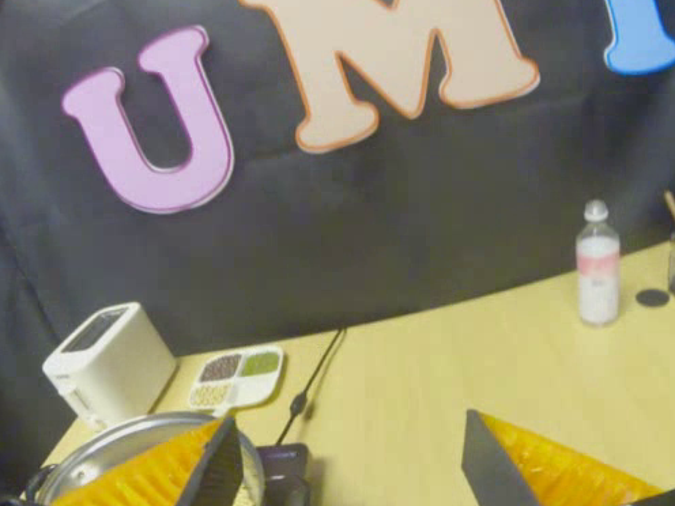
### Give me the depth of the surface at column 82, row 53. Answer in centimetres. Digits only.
53.3

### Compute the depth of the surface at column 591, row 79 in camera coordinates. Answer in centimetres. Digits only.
52.1

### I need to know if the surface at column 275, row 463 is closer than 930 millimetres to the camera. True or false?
True.

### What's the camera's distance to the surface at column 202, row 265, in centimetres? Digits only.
69.5

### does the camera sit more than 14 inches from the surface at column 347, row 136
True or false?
True.

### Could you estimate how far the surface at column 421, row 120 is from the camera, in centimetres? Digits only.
57.4

